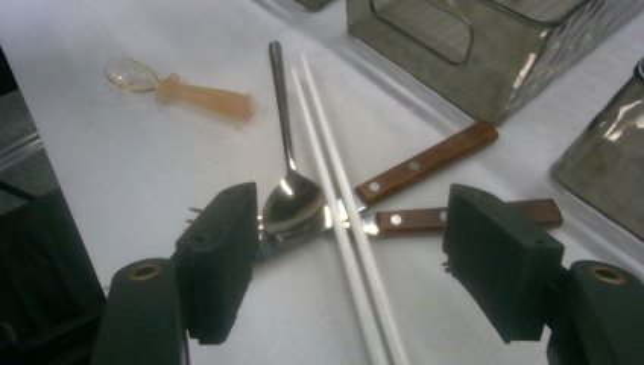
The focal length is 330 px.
Input: Which is the more faraway one, the surface at [56, 35] or the surface at [552, 82]?
Output: The surface at [56, 35] is further.
Input: Depth to the surface at [126, 55], please. Answer in mm.
Output: It's 290 millimetres away.
Input: Which lies at the greater depth: the surface at [410, 332] or the surface at [413, 87]?
Output: The surface at [413, 87] is further.
